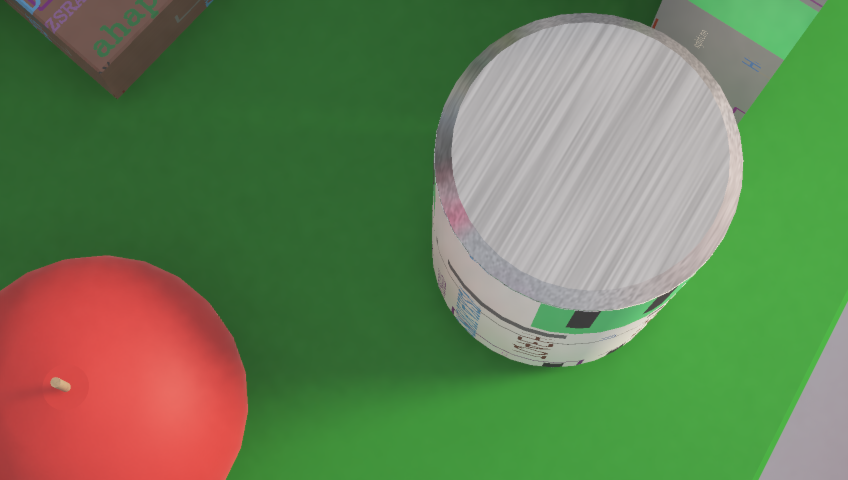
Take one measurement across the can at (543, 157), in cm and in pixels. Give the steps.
True span ≈ 7.2 cm
Edges: (460, 78), (680, 288)
Span in pixels = √((680 - 460)² + (288 - 78)²) = 304 px
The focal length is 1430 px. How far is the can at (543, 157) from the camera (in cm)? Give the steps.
Depth = focal length × true span / span in pixels = 1430 × 7.2 / 304 = 33.9 cm
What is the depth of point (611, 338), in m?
0.388
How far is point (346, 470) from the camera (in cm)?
43.1
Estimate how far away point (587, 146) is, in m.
0.338
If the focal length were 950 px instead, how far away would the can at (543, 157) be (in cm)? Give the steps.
Depth = focal length × true span / span in pixels = 950 × 7.2 / 304 = 22.5 cm
